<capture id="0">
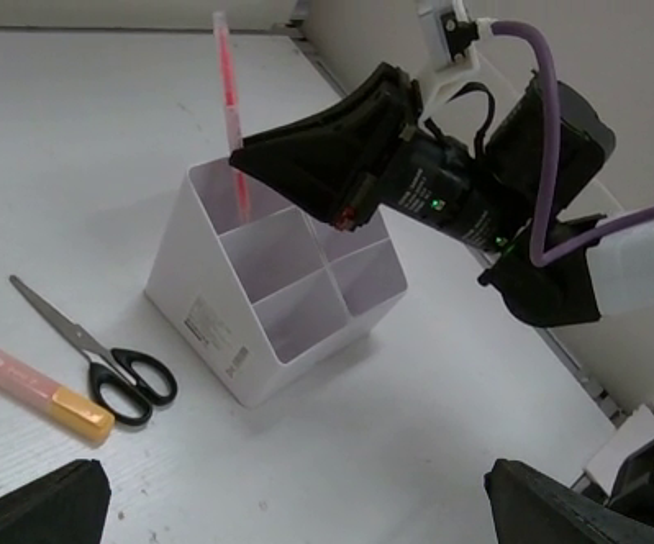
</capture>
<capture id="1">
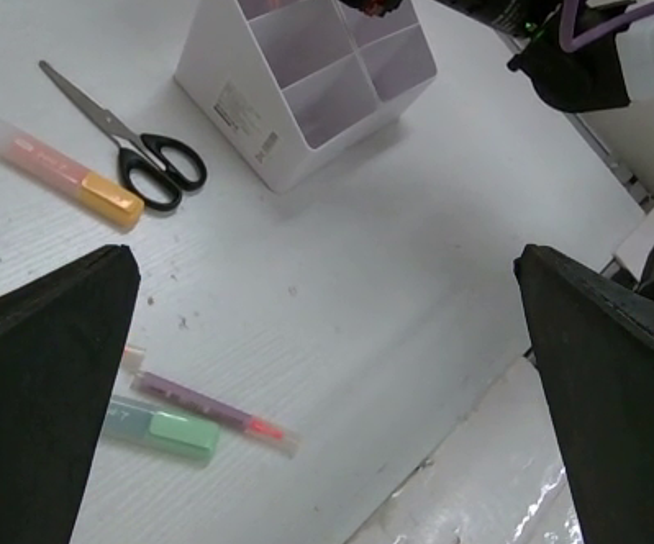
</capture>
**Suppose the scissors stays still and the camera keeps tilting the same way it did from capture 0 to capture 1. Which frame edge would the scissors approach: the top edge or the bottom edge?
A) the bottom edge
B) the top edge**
B)

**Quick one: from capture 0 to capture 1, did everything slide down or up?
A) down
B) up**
B)

